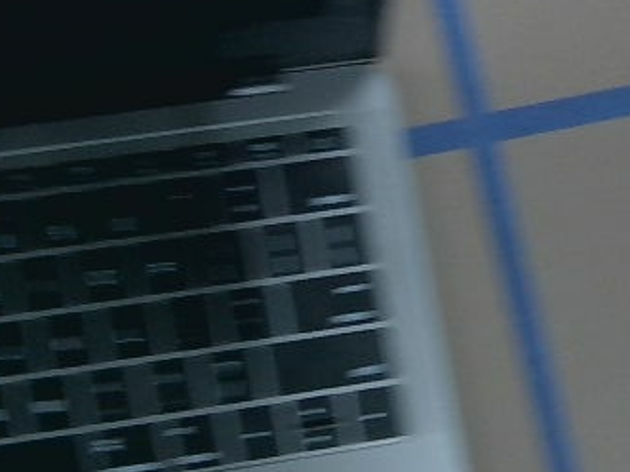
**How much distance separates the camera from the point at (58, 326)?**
28.0 cm

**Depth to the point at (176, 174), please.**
28.1 cm

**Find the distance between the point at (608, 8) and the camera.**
29.2 cm

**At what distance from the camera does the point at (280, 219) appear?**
28.1 cm

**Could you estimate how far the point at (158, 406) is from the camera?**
28.1 cm

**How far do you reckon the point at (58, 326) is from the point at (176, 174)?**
6.0 cm

